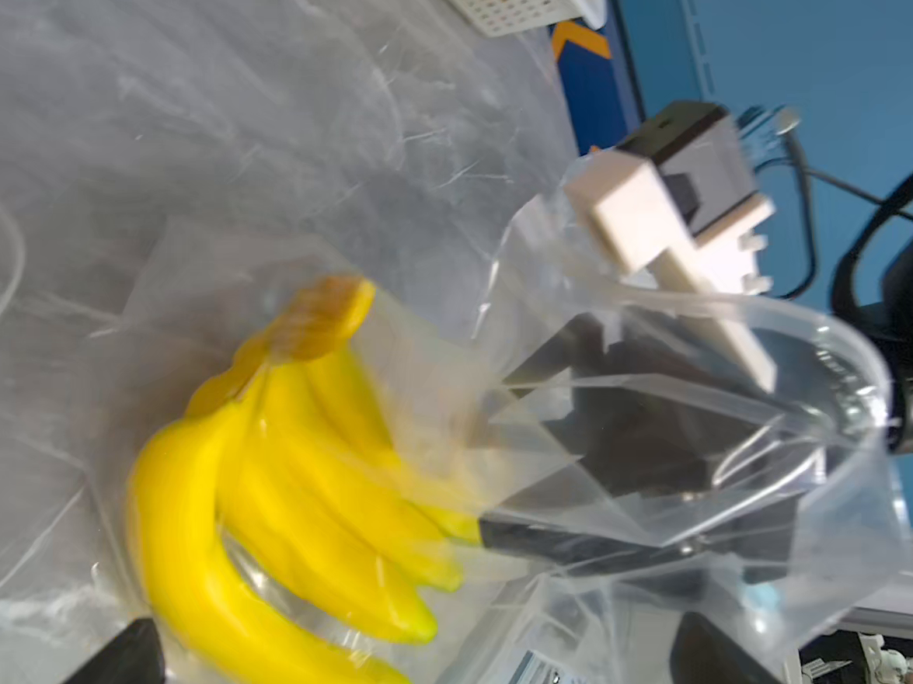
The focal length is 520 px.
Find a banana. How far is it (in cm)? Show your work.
Pixel: (306, 549)
Endpoints: (225, 460), (403, 642)
Apparent size = √((403 - 225)² + (642 - 460)²) = 255 px
True size ≈ 11.6 cm
Depth = focal length × true size / apparent size = 520 × 11.6 / 255 = 23.7 cm
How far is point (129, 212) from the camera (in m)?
0.230
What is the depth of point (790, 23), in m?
0.579
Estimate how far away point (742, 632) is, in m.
0.186
